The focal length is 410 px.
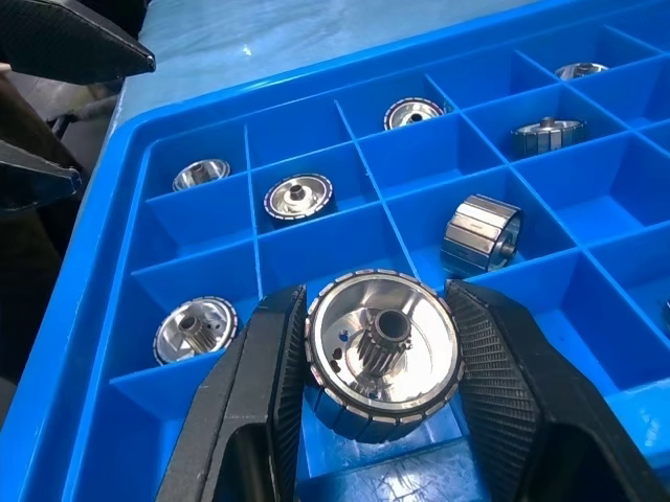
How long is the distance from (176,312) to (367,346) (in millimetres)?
96

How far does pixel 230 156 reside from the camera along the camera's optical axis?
0.22 metres

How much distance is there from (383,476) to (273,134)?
0.18 meters

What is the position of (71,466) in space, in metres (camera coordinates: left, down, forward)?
(0.064, 0.054, 0.101)

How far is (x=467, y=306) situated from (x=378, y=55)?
15.9 centimetres

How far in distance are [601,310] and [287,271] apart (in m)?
0.11

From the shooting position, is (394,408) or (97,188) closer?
(394,408)

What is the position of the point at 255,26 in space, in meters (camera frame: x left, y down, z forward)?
(0.075, -0.231, 0.426)

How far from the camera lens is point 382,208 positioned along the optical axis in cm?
16.3

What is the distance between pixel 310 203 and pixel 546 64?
15.2 cm

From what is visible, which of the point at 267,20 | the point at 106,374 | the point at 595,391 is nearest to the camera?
the point at 595,391

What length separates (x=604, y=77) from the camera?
18.5 cm

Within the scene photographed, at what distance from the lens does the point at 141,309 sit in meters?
0.15

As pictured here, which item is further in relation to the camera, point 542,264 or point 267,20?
point 267,20

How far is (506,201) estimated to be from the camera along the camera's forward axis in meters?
0.17

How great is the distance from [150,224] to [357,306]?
0.12 metres

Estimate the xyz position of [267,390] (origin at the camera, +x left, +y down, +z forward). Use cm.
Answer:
(1.0, 2.2, 6.4)

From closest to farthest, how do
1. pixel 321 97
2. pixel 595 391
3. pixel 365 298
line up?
pixel 595 391 < pixel 365 298 < pixel 321 97

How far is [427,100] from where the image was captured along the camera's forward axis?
0.21 metres

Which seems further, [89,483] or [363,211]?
[363,211]

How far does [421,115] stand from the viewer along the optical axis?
0.20 metres

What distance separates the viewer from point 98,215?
0.15 metres

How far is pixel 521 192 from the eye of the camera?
0.523 ft
